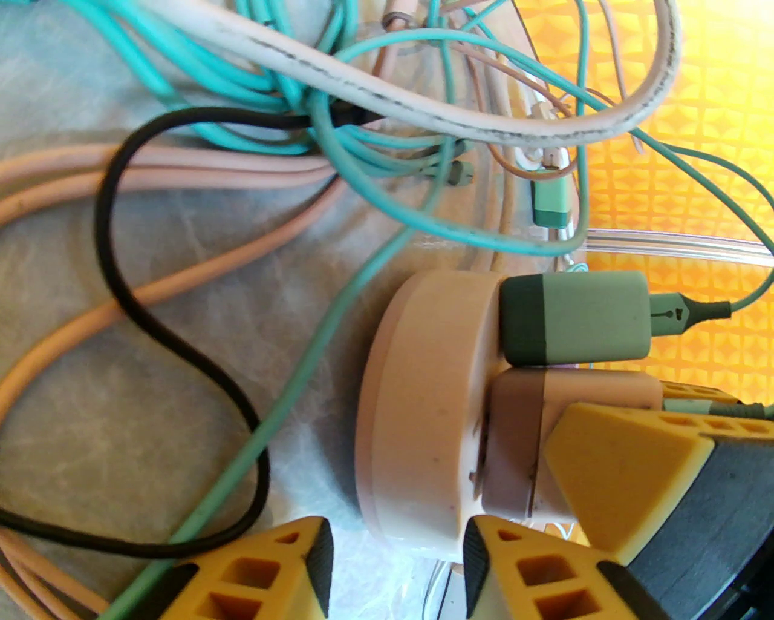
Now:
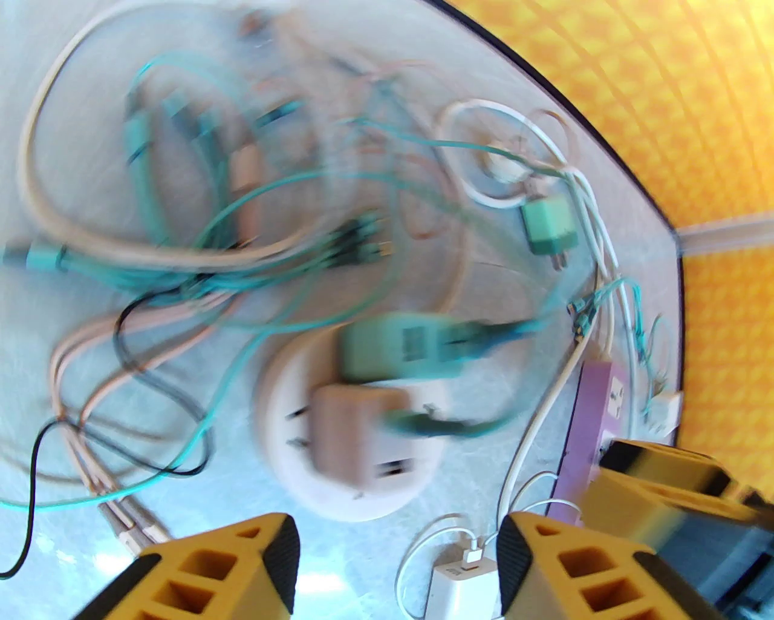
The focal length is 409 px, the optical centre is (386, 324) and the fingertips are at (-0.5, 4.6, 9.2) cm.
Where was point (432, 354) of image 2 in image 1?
[647, 327]
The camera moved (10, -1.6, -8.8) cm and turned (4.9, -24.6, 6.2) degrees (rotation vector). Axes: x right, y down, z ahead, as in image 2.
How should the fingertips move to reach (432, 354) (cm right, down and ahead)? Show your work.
In image 1: (647, 327)
Lens distortion: too large to triangulate
Depth ≈ 15.5 cm
Right of the camera = (x - centre x) * depth / focal length = (432 - 386) * 15.5 / 409 = 1.7 cm
Down from the camera = (y - centre y) * depth / focal length = (354 - 324) * 15.5 / 409 = 1.1 cm
Offset = (right, down, depth) - fingertips = (1.7, 1.1, 15.5) - (-0.5, 4.6, 9.2) = (2.2, -3.5, 6.3) cm
Is that point where the fingertips would close? no
